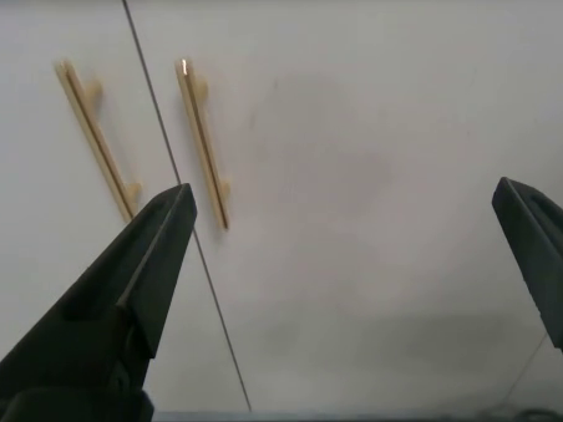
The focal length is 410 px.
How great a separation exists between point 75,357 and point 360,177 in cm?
28.1

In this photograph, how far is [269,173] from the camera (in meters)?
0.33

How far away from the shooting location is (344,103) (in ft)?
0.93

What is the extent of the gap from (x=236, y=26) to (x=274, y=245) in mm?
206

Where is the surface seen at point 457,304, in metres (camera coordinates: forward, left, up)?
(0.451, -0.204, -0.108)

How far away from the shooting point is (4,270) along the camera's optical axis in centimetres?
45.1

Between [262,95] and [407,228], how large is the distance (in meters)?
0.18

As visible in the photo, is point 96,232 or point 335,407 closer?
point 96,232

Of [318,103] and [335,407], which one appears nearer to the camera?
[318,103]

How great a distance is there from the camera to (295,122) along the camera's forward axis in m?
0.30

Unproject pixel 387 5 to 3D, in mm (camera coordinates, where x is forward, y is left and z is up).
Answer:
(237, -64, 123)

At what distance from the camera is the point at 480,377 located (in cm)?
59.0

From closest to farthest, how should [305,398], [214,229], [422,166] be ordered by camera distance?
[422,166] < [214,229] < [305,398]

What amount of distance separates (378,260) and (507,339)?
9.93 inches

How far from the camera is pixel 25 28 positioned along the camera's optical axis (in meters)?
0.27

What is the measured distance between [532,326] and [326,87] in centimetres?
41.7

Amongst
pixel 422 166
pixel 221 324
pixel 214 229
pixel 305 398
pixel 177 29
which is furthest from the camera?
pixel 305 398

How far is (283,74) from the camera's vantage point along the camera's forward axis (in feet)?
0.89

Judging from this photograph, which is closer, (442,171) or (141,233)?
(141,233)

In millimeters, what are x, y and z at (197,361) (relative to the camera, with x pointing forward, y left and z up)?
(585, 118, -214)

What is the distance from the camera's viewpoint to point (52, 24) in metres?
0.26

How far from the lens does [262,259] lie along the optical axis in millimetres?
413

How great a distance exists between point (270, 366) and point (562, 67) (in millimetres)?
506
